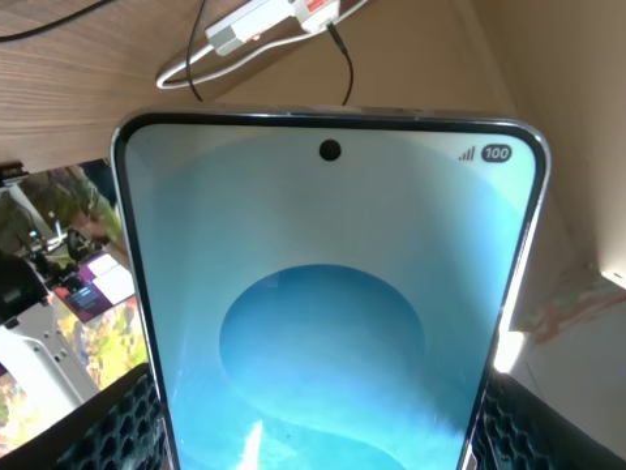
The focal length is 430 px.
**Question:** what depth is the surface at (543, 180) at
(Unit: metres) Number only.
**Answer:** 0.069

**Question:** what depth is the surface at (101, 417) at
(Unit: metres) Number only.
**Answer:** 0.071

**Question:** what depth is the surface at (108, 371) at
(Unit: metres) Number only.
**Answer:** 2.607

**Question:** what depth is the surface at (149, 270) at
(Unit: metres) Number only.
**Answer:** 0.080

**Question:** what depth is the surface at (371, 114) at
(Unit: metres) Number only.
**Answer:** 0.067

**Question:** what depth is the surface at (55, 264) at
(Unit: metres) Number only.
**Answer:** 1.881

